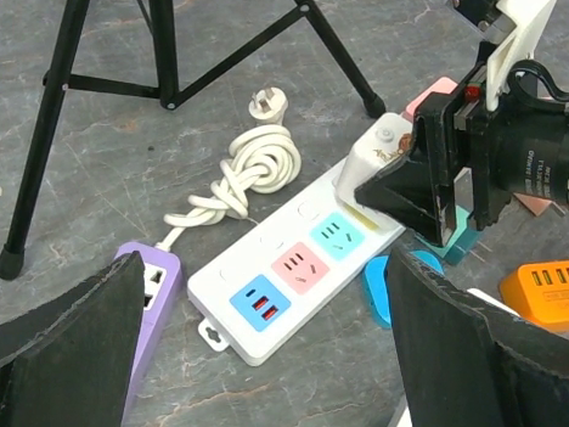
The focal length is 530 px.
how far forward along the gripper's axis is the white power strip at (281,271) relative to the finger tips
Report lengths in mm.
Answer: 130 mm
